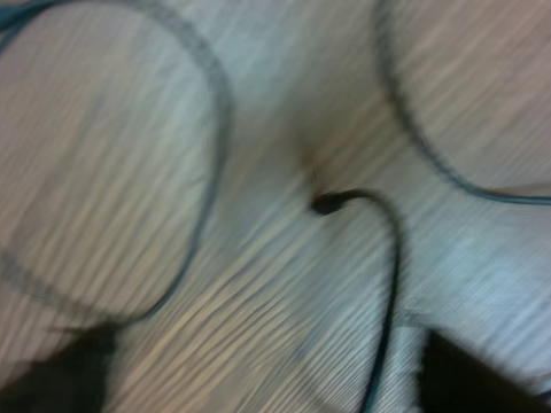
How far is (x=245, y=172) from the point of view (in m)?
0.22

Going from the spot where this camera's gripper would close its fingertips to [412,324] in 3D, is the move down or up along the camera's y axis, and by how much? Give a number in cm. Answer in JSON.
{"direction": "down", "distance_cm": 4.2}

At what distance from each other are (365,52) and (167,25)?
0.351ft

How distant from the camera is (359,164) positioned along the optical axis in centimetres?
21.5

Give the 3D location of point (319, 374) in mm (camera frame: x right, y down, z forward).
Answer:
(30, 116, 257)

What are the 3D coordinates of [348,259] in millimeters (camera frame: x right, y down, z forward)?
(45, 33, 232)

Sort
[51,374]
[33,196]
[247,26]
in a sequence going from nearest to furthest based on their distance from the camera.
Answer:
[51,374] → [247,26] → [33,196]

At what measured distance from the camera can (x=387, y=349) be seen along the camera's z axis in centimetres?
24.9

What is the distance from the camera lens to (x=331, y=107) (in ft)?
0.68

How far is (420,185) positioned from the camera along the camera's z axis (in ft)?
0.71

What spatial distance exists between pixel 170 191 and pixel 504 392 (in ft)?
0.64

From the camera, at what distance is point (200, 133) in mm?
213

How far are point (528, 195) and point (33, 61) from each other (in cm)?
29.3

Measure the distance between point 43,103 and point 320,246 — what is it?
0.18 meters

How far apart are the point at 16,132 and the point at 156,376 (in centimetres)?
18.5

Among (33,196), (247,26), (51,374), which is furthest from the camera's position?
(33,196)

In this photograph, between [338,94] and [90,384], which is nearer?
[90,384]

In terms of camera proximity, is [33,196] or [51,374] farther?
[33,196]

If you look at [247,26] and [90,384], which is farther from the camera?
[247,26]

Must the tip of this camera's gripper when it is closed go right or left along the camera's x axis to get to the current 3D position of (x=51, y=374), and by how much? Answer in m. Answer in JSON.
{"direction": "left", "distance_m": 0.038}

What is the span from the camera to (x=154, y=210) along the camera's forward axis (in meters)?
0.23

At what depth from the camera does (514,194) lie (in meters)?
0.21

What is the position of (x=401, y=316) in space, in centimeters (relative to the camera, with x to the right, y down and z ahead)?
(8.1, 7.1, 24.1)

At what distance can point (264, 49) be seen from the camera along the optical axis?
0.654ft

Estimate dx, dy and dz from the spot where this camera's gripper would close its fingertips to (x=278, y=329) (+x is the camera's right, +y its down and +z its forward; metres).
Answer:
(0.003, 0.048, 0.153)

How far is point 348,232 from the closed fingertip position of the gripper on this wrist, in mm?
140

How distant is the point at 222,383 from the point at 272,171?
15.7 cm
